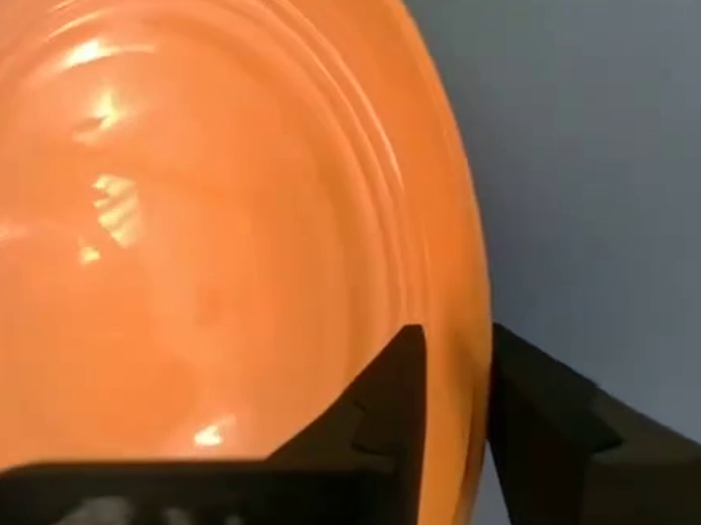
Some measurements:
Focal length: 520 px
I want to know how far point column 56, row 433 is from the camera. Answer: About 16.3 centimeters
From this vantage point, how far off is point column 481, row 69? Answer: About 13.5 centimeters
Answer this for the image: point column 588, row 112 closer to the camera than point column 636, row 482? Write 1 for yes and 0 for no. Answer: 0
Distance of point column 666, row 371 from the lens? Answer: About 12.0 centimeters
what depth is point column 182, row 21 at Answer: About 15.0 centimeters
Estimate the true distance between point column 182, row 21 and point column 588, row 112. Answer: About 11.3 centimeters
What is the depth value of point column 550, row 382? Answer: About 7.6 centimeters
